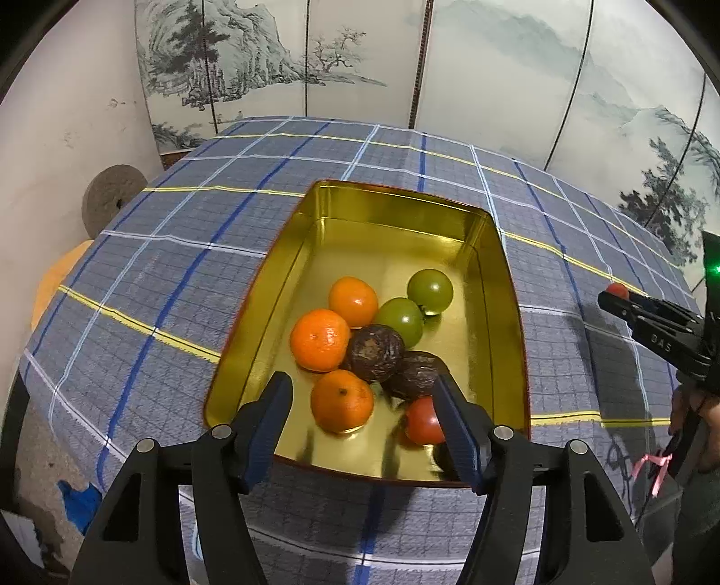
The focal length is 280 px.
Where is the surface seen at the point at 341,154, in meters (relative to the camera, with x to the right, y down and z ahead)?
(-0.030, -0.239, 0.395)

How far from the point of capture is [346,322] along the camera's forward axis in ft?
0.588

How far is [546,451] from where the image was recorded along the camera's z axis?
6.5 cm

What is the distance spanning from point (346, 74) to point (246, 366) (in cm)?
102.4

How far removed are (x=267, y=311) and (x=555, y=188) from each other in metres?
0.585

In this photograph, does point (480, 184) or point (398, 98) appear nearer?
point (480, 184)

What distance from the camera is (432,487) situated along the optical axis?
0.356 feet

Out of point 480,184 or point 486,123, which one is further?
point 486,123

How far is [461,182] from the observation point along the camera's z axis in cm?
36.9

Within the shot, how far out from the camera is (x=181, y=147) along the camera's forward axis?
112.0cm

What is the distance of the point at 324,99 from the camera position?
851mm

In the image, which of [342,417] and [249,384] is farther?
[249,384]

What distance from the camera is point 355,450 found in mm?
155

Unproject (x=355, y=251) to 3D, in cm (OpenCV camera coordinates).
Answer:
(-0.5, -5.0, 25.6)

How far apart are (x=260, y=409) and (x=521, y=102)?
3.239 ft

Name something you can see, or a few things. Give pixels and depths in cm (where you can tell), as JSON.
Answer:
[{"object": "red tomato", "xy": [423, 420], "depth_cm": 14.4}, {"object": "tin", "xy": [396, 193], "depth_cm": 24.7}, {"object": "folding screen", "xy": [360, 59]}, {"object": "round stone disc", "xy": [112, 198]}]

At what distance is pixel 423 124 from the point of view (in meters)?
0.744

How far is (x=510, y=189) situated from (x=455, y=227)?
224mm
